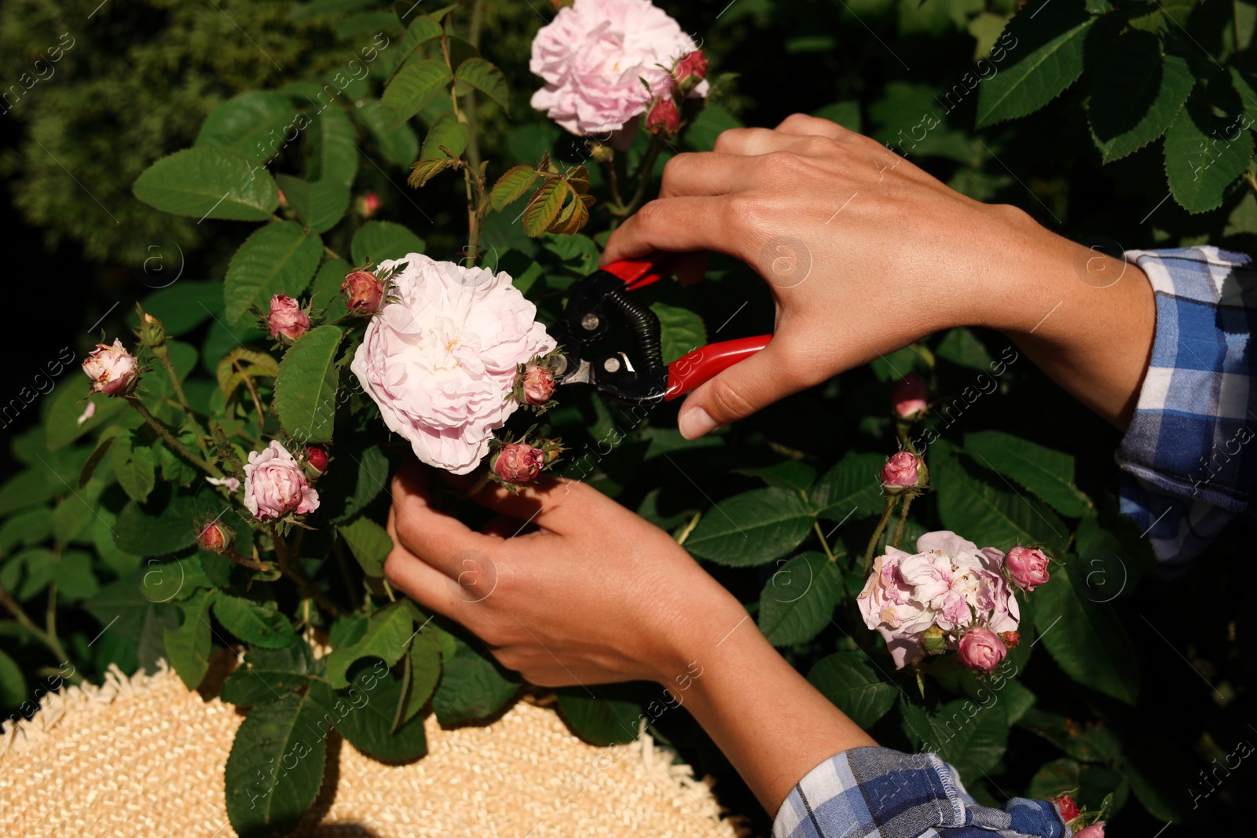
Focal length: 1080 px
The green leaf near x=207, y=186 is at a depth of 446 mm.
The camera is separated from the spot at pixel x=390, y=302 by 362 mm.
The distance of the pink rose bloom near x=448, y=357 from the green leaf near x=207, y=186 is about 159 mm.
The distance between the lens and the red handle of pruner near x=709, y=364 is 406 mm.
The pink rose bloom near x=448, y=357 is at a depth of 363 mm.
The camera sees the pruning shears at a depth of 400 mm.
